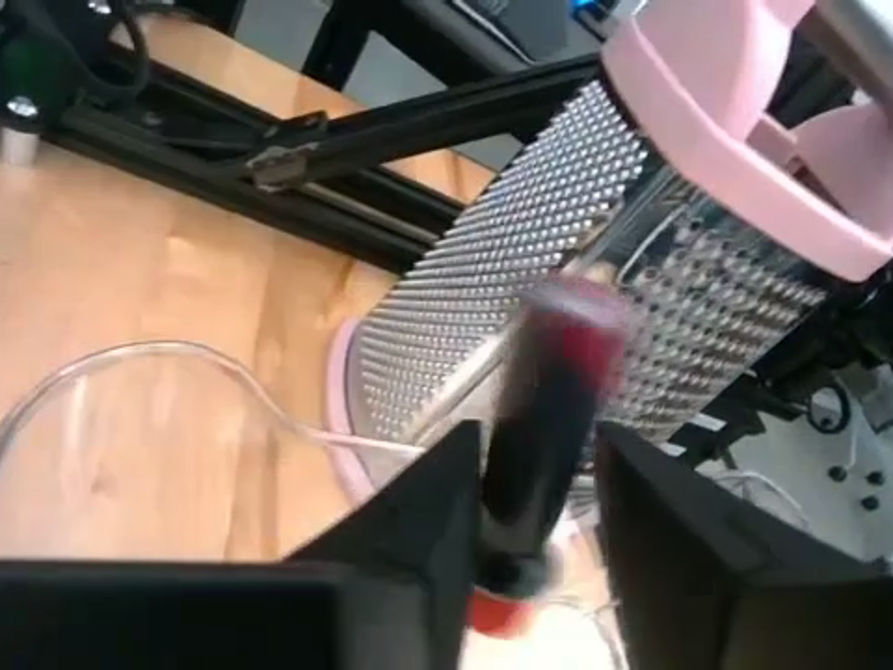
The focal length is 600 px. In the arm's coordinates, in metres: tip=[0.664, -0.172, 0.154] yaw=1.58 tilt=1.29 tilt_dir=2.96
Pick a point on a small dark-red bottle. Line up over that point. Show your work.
Small dark-red bottle: at (544, 402)
Going straight down, the gripper lands: below the picture
Offset right in the picture ≈ -0.009 m
Offset up in the picture ≈ -0.005 m (as if seen from straight overhead; perspective puts the point's pixel above the landing spot)
Picture right, in the arm's axes = (cos(yaw), sin(yaw)) = (cos(1.58), sin(1.58)) = (-0.009, 1.000)
Picture up, in the arm's axes = (-sin(yaw), cos(yaw)) = (-1.000, -0.009)
Move = offset right * picture right + offset up * picture up = -0.009 * (-0.009, 1.000) + (-0.005) * (-1.000, -0.009) = (0.005, -0.009) m
Goal = tip + move = (0.664, -0.172) + (0.005, -0.009) = (0.669, -0.181) m
Distance to move = sqrt(0.005^2 + (-0.009)^2) = 0.010 m
Lined up to begin with (within 0.02 m)? 0.010 < 0.02, so yes
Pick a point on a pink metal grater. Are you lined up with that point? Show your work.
Pink metal grater: at (696, 222)
Going straight down, the gripper lands: below the picture
Offset right in the picture ≈ 0.046 m
Offset up in the picture ≈ 0.087 m
Picture right, in the arm's axes = (cos(yaw), sin(yaw)) = (cos(1.58), sin(1.58)) = (-0.009, 1.000)
Picture up, in the arm's axes = (-sin(yaw), cos(yaw)) = (-1.000, -0.009)
Move = offset right * picture right + offset up * picture up = 0.046 * (-0.009, 1.000) + 0.087 * (-1.000, -0.009) = (-0.087, 0.045) m
Goal = tip + move = (0.664, -0.172) + (-0.087, 0.045) = (0.577, -0.127) m
Distance to move = sqrt((-0.087)^2 + 0.045^2) = 0.098 m
Lined up (within 0.02 m)? 0.098 >= 0.02, so no
